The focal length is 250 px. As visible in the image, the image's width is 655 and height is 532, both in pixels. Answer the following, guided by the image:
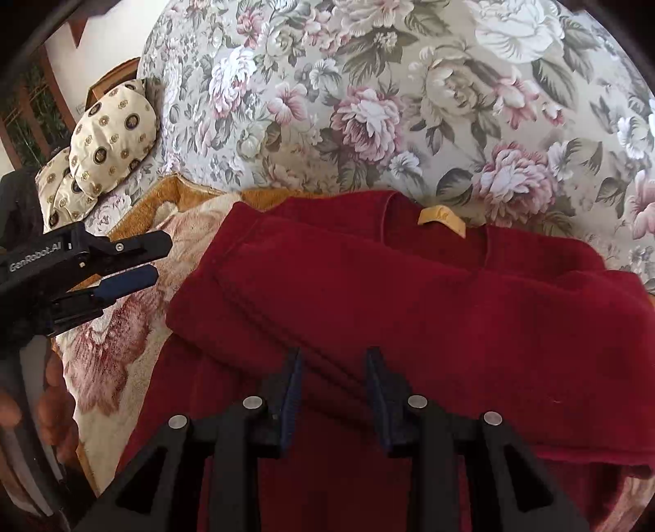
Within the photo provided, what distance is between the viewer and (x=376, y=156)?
0.719 feet

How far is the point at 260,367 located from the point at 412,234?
5.74 inches

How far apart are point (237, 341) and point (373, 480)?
11.0cm

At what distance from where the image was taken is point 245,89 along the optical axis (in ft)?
0.82

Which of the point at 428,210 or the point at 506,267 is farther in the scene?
the point at 428,210

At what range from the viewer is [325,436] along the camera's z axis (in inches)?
4.37

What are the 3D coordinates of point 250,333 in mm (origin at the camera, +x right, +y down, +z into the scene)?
(-48, 26, 147)

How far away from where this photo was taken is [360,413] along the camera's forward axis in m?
0.11

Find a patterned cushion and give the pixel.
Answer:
[111, 135]

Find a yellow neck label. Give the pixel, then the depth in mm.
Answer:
(442, 219), 184 mm

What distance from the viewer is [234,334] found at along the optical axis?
14.9 centimetres

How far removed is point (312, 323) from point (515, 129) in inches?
8.62

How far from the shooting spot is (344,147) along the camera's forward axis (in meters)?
0.23

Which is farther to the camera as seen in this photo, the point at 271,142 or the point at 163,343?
the point at 271,142

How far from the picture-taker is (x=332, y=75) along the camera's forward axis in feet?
0.62

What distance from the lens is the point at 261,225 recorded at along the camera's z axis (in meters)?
0.21

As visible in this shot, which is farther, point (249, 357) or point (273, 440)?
point (249, 357)

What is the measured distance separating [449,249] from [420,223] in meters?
0.04

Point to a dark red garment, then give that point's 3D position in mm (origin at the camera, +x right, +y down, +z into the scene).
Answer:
(409, 295), at (46, 3, 140)

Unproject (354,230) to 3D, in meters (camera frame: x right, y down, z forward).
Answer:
(0.021, -0.049, 0.202)
